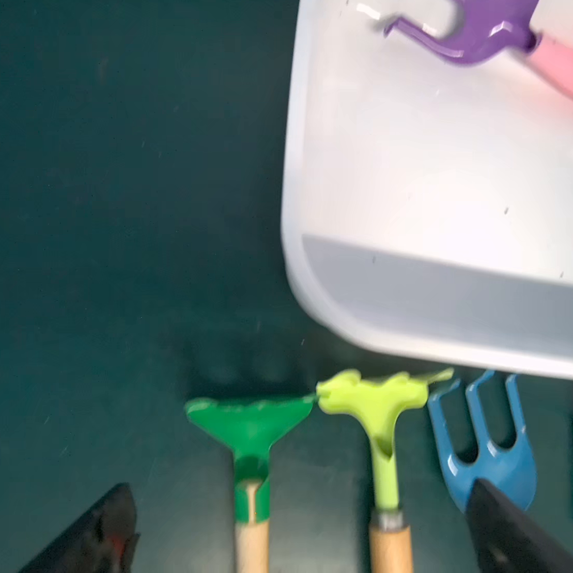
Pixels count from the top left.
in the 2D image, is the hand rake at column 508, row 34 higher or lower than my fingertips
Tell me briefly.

In the 2D image, the hand rake at column 508, row 34 appears higher than the fingertips.

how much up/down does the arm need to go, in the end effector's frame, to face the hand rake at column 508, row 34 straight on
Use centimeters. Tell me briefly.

Looks like 11.9 centimetres up.

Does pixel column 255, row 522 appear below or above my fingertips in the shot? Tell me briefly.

In the shot, pixel column 255, row 522 is below the fingertips.

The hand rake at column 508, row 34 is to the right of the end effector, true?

Yes.

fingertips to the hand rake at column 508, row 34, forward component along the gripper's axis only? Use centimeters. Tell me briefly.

About 22.1 centimetres.

